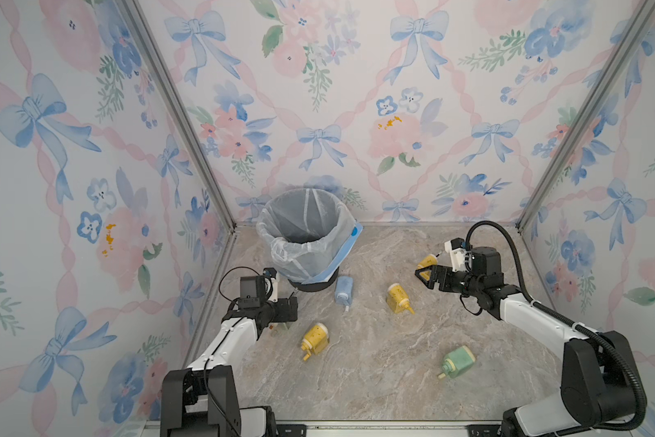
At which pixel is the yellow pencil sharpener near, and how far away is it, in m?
(315, 341), 0.848 m
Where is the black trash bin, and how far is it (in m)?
(307, 288), 1.034 m
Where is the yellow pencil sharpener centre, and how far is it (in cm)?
(397, 299), 93.2 cm
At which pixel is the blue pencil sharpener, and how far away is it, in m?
(344, 285), 0.959 m
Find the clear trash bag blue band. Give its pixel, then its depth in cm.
(312, 231), 103.1 cm
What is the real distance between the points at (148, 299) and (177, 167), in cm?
40.3
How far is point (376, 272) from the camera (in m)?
1.090
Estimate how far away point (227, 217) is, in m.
1.209
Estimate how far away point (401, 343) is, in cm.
92.1
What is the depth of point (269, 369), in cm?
87.0
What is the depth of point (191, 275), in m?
0.989
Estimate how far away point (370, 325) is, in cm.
95.7
